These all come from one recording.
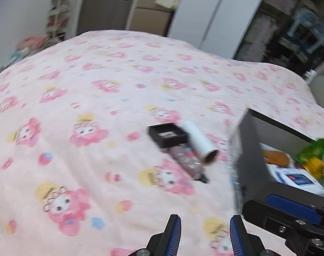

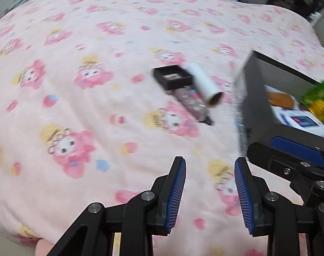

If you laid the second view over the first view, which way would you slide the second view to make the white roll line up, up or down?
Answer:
Down
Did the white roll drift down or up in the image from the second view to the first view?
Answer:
Down
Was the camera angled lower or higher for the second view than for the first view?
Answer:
Lower
